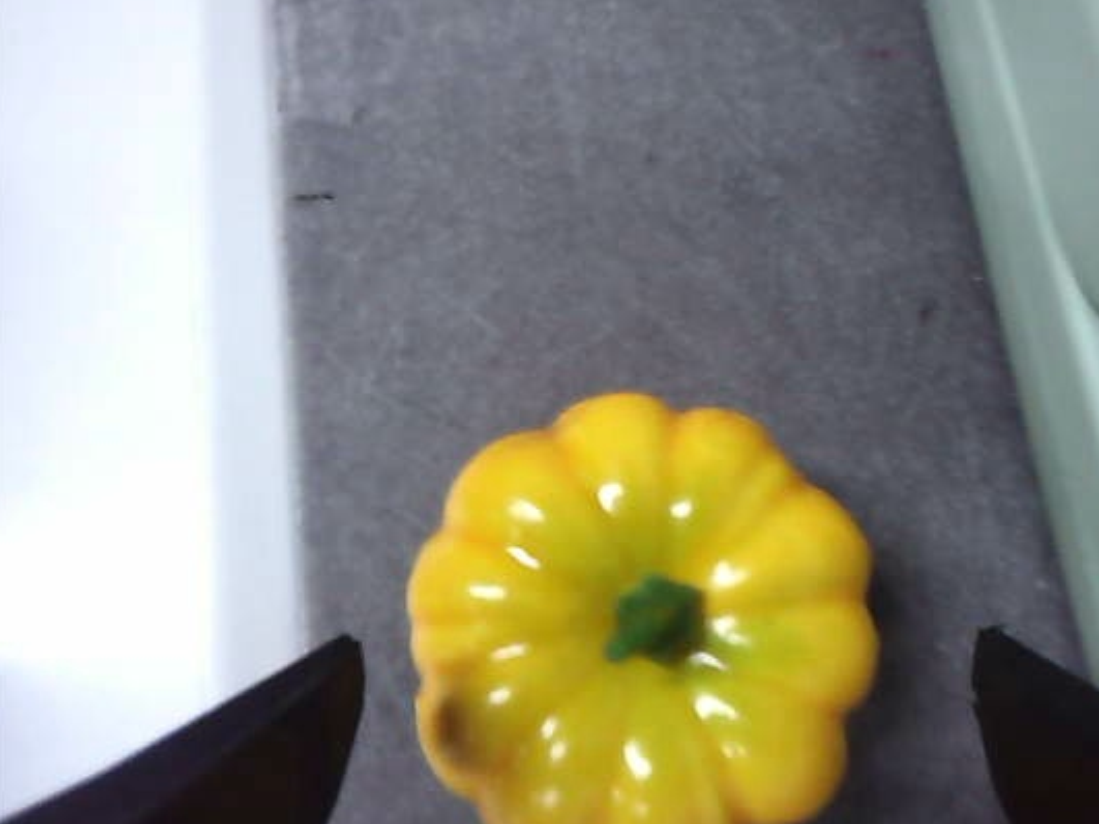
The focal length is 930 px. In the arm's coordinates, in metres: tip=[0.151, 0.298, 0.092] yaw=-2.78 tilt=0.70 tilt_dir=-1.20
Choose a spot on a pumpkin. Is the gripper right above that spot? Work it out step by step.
Pumpkin: at (642, 628)
Where the gripper would land: (674, 672)
Offset right in the image ≈ -0.005 m
Offset up in the image ≈ 0.006 m
Image right, in the arm's axes = (cos(yaw), sin(yaw)) = (cos(-2.78), sin(-2.78)) = (-0.935, -0.354)
Image up, in the arm's axes = (-sin(yaw), cos(yaw)) = (0.354, -0.935)
Move = offset right * image right + offset up * image up = -0.005 * (-0.935, -0.354) + 0.006 * (0.354, -0.935) = (0.007, -0.004) m
New position = tip + move = (0.151, 0.298) + (0.007, -0.004) = (0.158, 0.294) m
Distance to move = sqrt(0.007^2 + (-0.004)^2) = 0.008 m
Lined up (within 0.02 m)? 0.008 < 0.02, so yes
